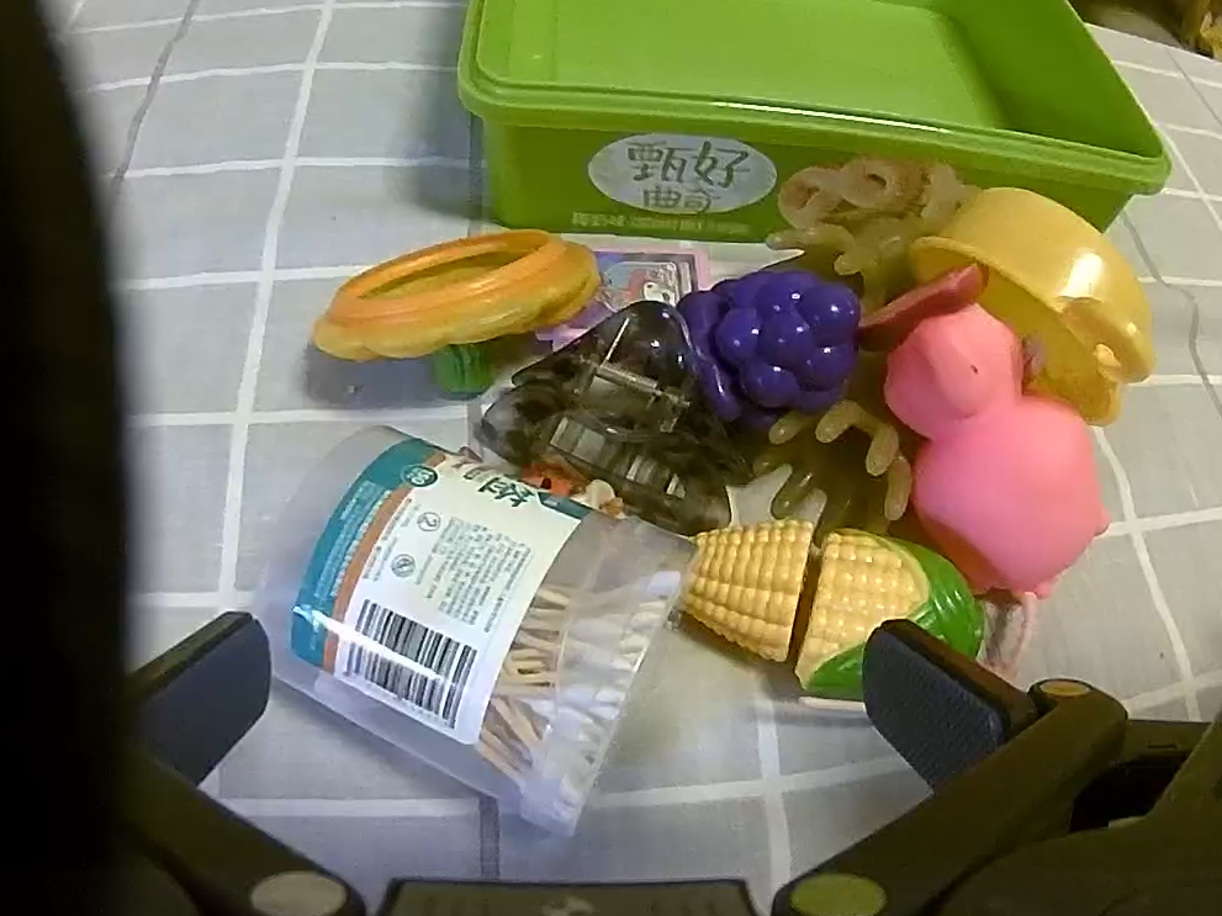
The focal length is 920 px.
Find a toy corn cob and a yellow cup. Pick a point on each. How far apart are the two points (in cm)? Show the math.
Toy corn cob: at (749, 588), depth ≈ 21.9 cm
Yellow cup: at (1064, 287), depth ≈ 21.0 cm
Difference in the image plane ≈ 11.2 cm
Depth difference = 21.9 - 21.0 = 0.9 cm
Straight-line distance = √(difference in the image plane² + depth difference²) = √(11.2² + 0.9²) = 11.2 cm
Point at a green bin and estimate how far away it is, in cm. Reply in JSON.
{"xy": [681, 31], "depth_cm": 38.7}
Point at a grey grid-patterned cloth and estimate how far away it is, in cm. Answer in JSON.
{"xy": [276, 99], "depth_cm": 34.5}
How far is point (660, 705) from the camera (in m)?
0.224
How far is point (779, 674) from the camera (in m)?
0.229
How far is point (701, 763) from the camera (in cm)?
21.6
